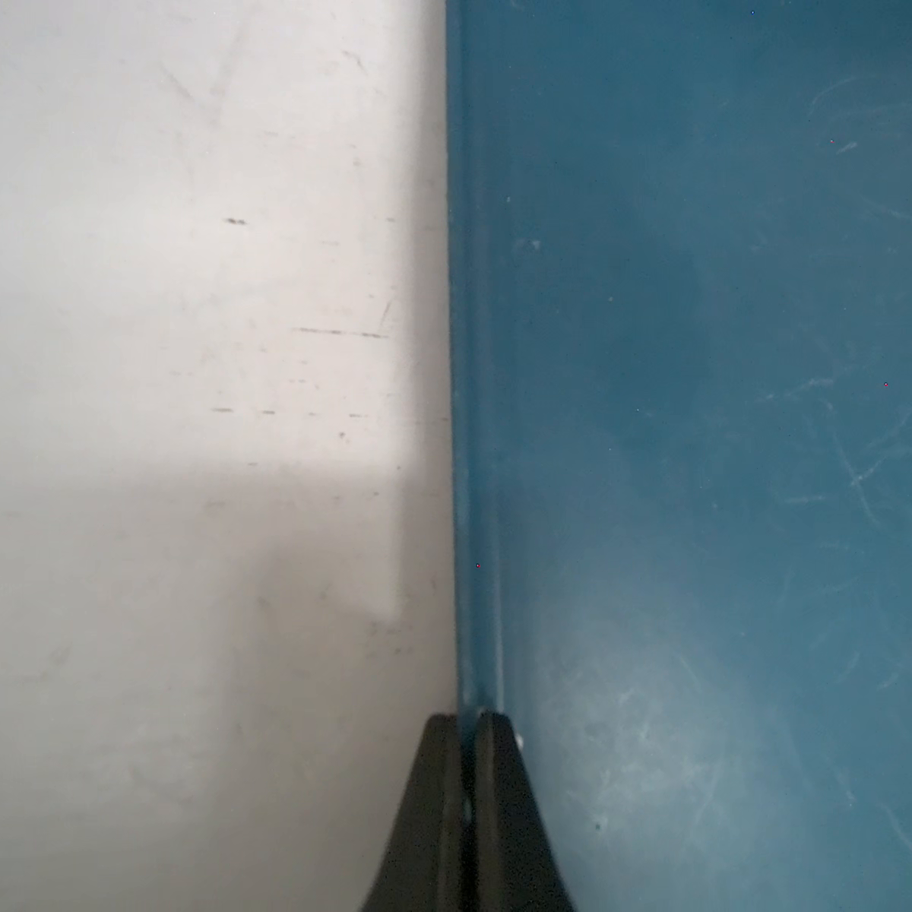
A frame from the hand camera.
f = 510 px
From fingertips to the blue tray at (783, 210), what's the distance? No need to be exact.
~5in

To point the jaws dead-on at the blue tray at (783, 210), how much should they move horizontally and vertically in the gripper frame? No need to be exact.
right by 3in, then up by 3in

